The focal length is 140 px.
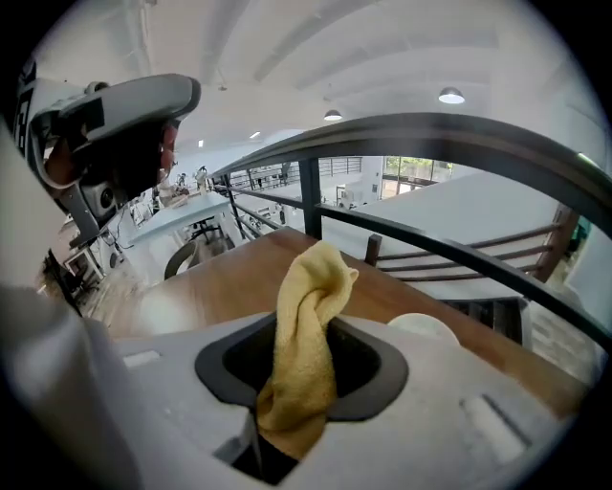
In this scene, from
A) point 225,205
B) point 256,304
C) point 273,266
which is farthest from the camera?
point 225,205

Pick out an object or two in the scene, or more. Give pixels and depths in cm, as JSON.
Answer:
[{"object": "yellow cloth", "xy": [301, 324], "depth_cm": 8.7}]

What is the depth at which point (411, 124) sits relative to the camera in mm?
164

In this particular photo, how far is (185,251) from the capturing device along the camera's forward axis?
71.8cm

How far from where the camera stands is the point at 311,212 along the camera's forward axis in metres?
0.50

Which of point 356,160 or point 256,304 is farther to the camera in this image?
point 356,160

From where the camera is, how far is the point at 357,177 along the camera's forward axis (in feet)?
20.13

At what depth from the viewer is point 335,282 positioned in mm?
99

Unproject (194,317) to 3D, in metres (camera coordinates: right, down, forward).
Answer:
(-0.199, 0.138, 0.212)

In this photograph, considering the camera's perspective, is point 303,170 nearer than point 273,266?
No

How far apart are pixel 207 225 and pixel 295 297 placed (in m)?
2.78

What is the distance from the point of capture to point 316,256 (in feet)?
0.33

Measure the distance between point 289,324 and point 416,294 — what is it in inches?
9.67

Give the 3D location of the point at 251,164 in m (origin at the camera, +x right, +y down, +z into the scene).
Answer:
(-0.266, -0.409, 0.681)

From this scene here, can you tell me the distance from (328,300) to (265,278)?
0.719 ft

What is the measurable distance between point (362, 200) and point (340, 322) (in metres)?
7.17

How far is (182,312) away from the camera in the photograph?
0.22 m

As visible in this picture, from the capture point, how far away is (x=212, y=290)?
0.883 ft
